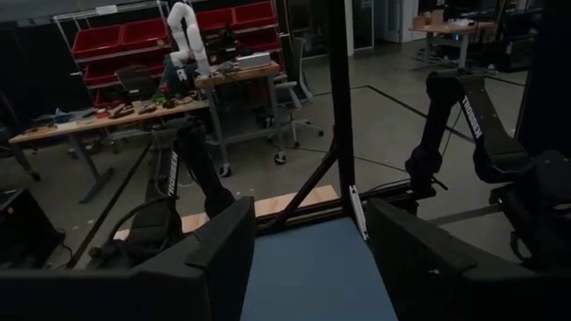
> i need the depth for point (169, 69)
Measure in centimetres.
261.2 centimetres.
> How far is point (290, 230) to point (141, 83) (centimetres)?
284.5 centimetres.
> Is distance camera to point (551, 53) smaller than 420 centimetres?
Yes.
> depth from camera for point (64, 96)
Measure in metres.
3.600 metres.
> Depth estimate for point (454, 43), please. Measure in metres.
4.883 metres.
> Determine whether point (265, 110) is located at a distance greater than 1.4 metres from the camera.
Yes.
